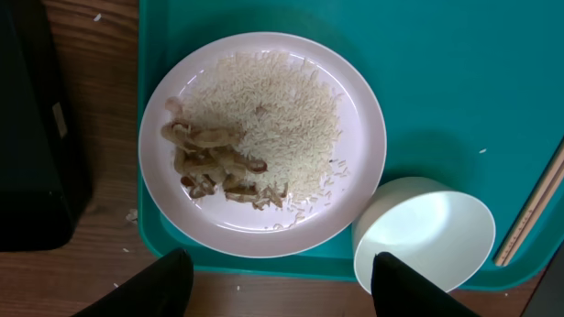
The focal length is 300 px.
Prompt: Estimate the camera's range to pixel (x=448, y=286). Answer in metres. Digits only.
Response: 0.27

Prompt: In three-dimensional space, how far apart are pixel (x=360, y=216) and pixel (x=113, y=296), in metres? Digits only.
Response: 0.21

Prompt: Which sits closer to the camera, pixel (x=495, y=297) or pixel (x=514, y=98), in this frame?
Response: pixel (x=514, y=98)

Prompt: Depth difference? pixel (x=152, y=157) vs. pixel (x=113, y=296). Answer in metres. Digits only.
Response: 0.16

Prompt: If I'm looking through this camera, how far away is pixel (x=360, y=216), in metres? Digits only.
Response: 0.25

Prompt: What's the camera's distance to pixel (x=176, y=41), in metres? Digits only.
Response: 0.20

